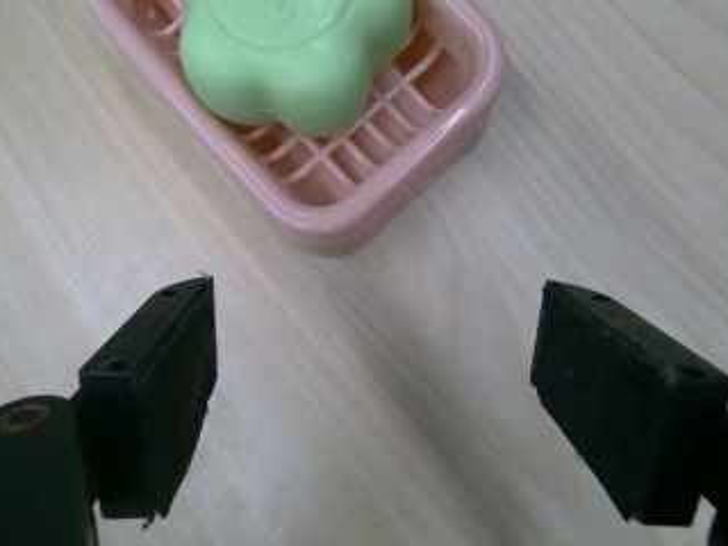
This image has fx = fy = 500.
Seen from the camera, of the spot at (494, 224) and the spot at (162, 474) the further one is the spot at (494, 224).
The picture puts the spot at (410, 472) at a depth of 6 in.
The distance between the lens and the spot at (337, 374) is 6 in.
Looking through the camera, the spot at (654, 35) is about 7 in away.
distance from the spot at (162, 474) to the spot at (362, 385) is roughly 4 in
